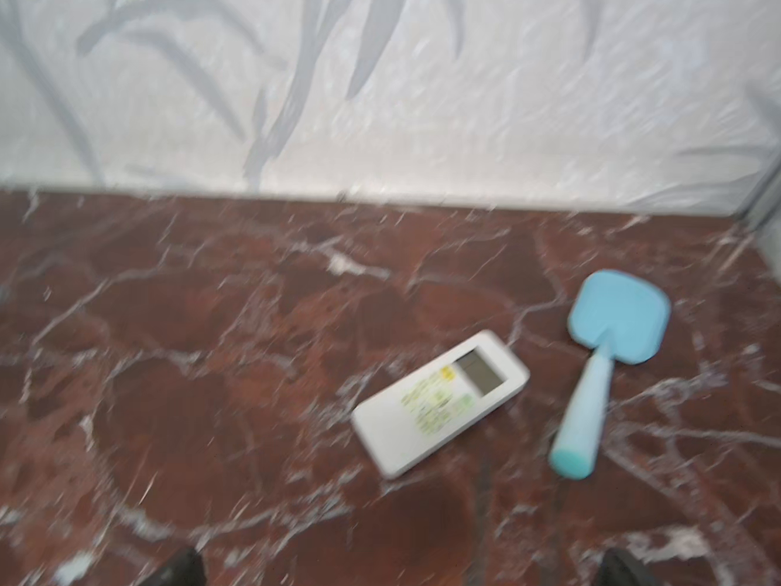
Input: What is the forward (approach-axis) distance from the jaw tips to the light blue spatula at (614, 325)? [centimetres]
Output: 24.1cm
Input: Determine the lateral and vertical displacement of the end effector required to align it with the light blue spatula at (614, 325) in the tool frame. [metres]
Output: Right by 0.190m, then down by 0.054m
